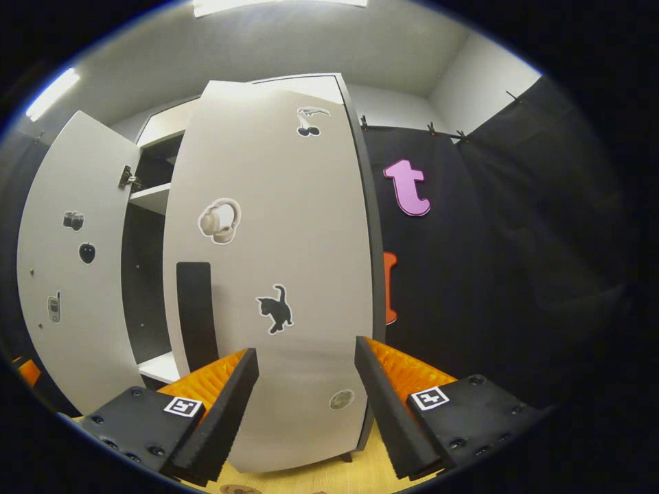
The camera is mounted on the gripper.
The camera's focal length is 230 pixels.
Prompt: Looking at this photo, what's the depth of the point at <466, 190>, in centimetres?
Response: ~82.0 cm.

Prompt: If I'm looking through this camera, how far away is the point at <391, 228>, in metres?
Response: ~0.778 m.

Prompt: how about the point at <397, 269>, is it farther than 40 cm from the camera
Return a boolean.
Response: True

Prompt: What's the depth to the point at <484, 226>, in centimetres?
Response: ~78.9 cm.

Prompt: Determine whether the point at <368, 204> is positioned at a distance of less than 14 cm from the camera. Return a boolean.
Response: False

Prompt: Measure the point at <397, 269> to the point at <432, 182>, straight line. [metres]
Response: ~0.449 m.

